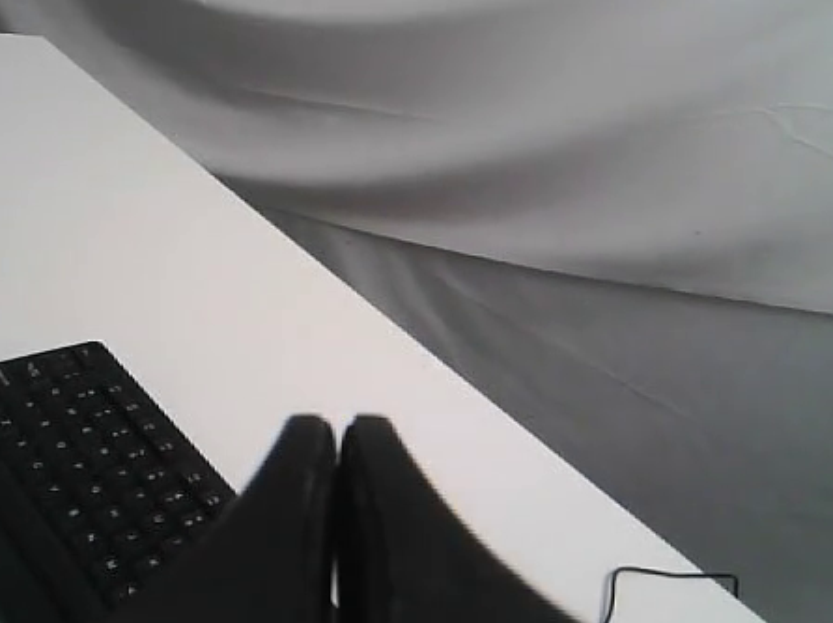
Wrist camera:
- the keyboard @ (68, 495) side relative to gripper (left/right): left
- tool tip to the keyboard @ (68, 495) along axis (centimeters): 31.9
